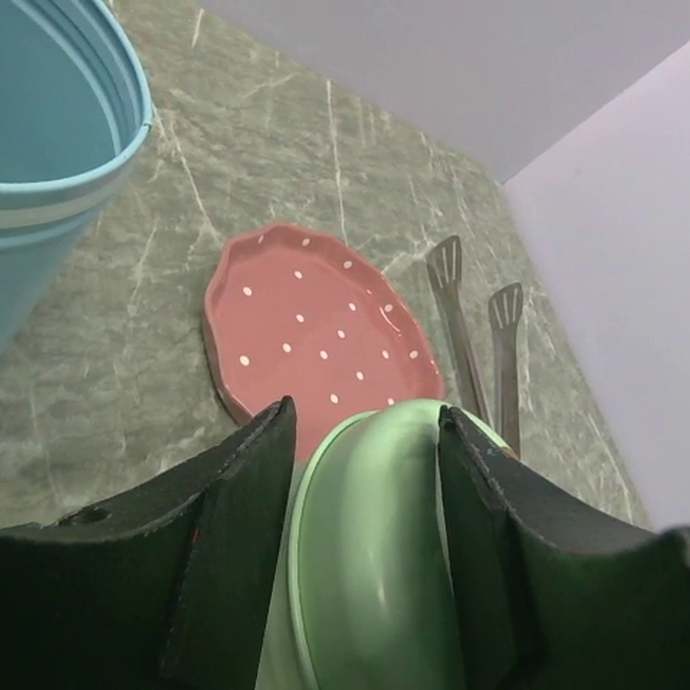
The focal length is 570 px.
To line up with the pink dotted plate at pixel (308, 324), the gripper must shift left.
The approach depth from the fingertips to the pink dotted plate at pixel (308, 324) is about 7 in.
